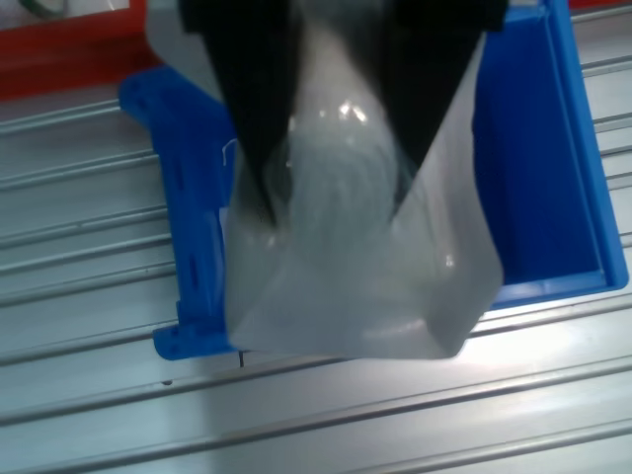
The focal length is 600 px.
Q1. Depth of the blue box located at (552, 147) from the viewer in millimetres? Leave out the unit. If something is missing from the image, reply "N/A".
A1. 320

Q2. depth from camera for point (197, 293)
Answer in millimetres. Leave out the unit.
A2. 351

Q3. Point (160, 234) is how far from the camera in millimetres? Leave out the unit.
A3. 423

